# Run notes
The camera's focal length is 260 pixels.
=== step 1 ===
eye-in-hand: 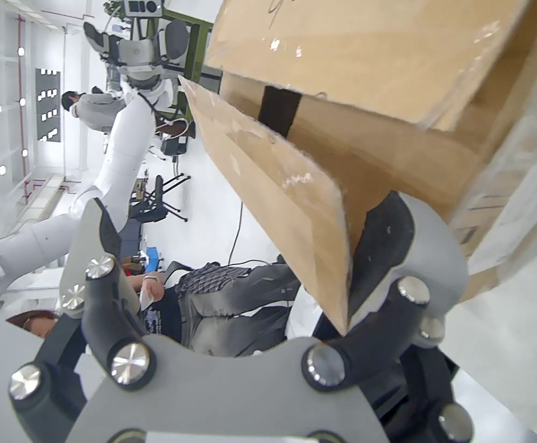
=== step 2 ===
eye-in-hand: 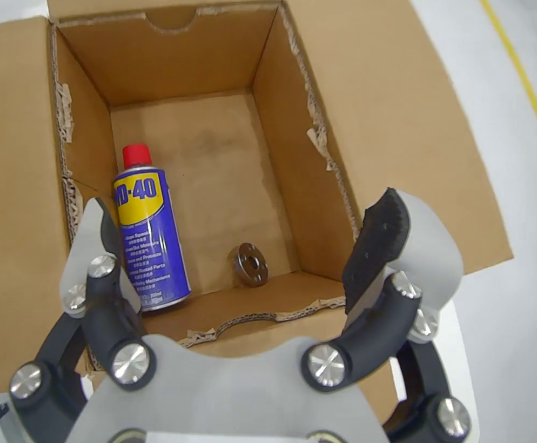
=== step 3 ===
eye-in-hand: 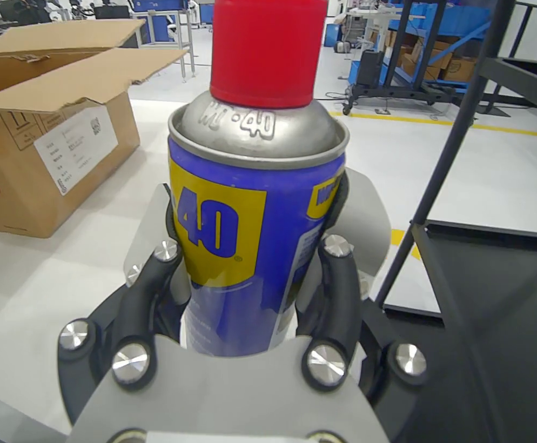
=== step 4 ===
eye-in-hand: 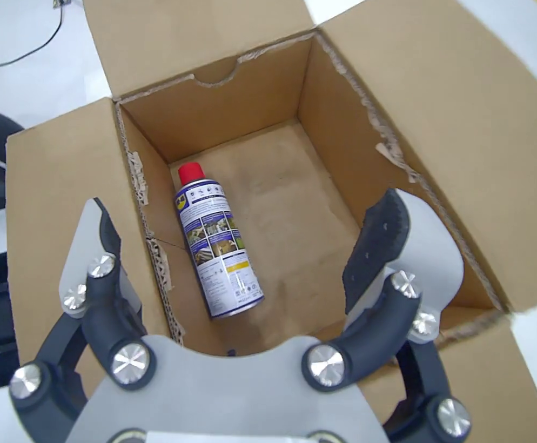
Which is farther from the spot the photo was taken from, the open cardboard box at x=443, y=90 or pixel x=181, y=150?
Probably pixel x=181, y=150.

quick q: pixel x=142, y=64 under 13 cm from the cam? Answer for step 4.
no

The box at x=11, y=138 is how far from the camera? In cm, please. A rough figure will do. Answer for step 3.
Maybe 21 cm.

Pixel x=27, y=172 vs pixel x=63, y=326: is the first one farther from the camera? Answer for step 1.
yes

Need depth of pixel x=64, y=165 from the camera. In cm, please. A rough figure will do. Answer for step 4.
I'd estimate 21 cm.

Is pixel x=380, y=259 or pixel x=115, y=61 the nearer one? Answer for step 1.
Pixel x=380, y=259 is nearer.

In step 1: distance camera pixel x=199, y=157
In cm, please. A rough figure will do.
About 276 cm from the camera.

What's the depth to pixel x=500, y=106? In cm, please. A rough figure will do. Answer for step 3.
251 cm, roughly.

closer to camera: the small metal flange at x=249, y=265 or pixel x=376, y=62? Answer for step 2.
Should be pixel x=376, y=62.

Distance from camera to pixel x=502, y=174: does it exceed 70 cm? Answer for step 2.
yes

